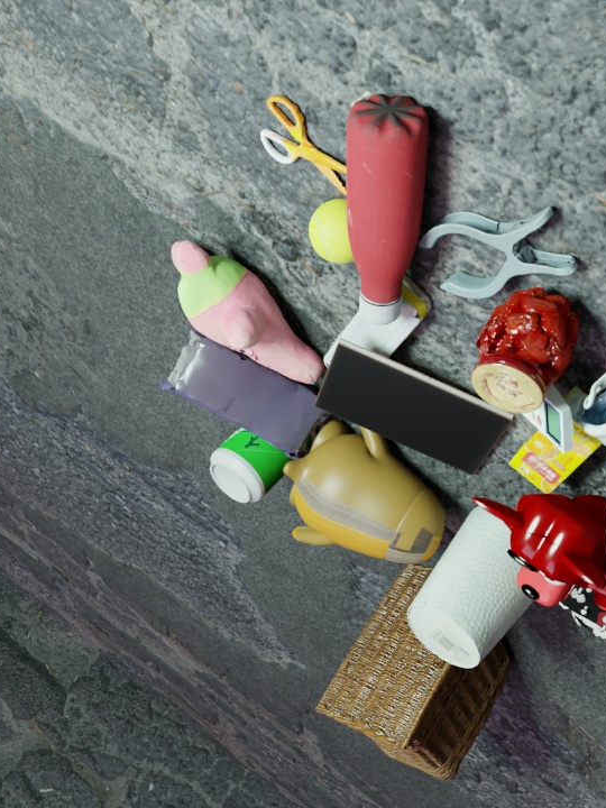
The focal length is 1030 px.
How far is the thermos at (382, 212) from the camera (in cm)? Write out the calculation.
Edge pixels: (386, 94), (386, 305)
Real size parallel to the image plane ≈ 20.3 cm
Size in pixels = 305 − 94 = 211 px
Distance = focal length × real size ÷ size in pixels = 1030 × 20.3 ÷ 211 = 99.1 cm
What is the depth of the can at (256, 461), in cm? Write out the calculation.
Edge pixels: (214, 450), (274, 484)
Real size parallel to the image plane ≈ 9.4 cm
Size in pixels = √((274 − 214)² + (484 − 450)²) = 69 px
Distance = focal length × real size ÷ size in pixels = 1030 × 9.4 ÷ 69 = 140.3 cm
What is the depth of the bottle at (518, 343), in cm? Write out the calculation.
Edge pixels: (559, 294), (490, 404)
Real size parallel to the image plane ≈ 12.3 cm
Size in pixels = √((559 − 490)² + (404 − 294)²) = 130 px
Distance = focal length × real size ÷ size in pixels = 1030 × 12.3 ÷ 130 = 97.5 cm
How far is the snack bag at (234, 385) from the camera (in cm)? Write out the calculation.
Edge pixels: (179, 356), (316, 429)
Real size parallel to the image plane ≈ 19.6 cm
Size in pixels = √((316 − 179)² + (429 − 356)²) = 155 px
Distance = focal length × real size ÷ size in pixels = 1030 × 19.6 ÷ 155 = 130.2 cm
